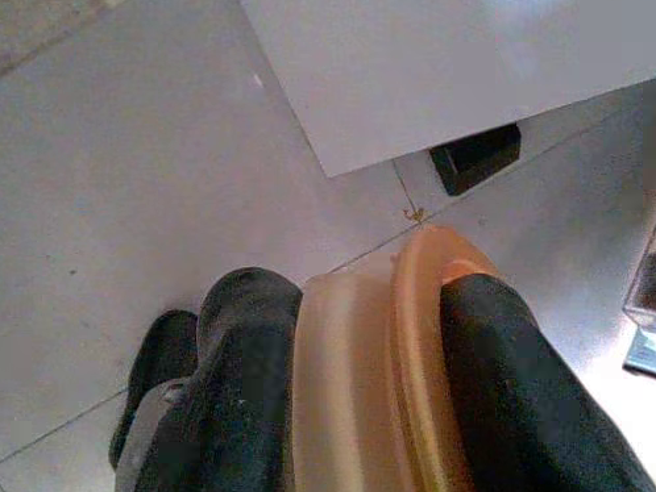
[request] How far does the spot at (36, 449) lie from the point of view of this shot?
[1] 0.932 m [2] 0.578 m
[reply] [2] 0.578 m
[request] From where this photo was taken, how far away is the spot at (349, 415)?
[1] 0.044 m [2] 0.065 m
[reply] [2] 0.065 m
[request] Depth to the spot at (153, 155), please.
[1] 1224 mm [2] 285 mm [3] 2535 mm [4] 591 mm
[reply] [4] 591 mm
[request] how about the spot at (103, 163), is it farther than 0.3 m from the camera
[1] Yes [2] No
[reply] [1] Yes
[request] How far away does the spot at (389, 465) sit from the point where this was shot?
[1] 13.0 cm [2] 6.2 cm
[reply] [2] 6.2 cm
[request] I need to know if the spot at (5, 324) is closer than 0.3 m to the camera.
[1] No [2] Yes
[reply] [1] No
